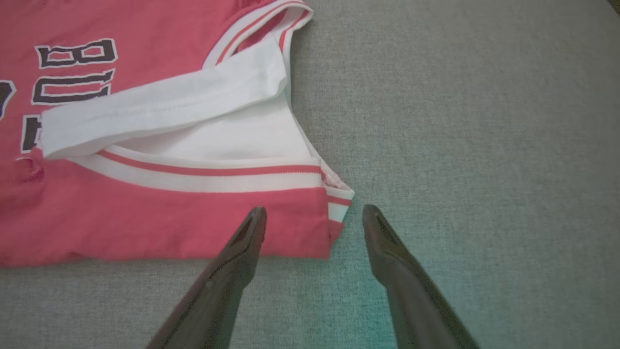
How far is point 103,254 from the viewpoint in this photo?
0.119 m

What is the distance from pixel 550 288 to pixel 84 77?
32.2 cm

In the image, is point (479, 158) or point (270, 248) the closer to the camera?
point (270, 248)

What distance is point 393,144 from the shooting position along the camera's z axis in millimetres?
145

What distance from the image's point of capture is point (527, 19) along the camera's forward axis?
0.605 ft

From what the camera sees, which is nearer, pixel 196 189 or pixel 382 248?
pixel 382 248

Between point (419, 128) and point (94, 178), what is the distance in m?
0.190

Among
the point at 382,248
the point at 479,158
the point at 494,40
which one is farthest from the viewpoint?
the point at 494,40

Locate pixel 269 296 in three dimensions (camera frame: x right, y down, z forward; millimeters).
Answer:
(-22, 54, 124)

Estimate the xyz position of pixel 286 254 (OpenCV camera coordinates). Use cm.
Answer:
(-1.2, 3.1, 12.0)

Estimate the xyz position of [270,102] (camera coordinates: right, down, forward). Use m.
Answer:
(-0.023, -0.052, 0.136)

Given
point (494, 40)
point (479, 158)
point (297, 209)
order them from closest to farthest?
point (297, 209) → point (479, 158) → point (494, 40)

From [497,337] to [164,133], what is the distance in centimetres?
20.8

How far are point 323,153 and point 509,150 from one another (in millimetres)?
116

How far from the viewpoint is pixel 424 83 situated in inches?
6.25

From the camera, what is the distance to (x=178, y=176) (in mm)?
125

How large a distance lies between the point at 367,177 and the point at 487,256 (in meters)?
0.078

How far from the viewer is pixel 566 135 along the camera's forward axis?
151 millimetres

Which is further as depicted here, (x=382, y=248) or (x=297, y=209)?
(x=297, y=209)

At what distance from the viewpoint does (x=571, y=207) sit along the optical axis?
13.7 cm

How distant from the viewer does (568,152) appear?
14.7 cm

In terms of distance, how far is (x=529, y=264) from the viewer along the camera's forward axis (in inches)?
5.06

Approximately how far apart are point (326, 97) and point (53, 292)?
194 millimetres
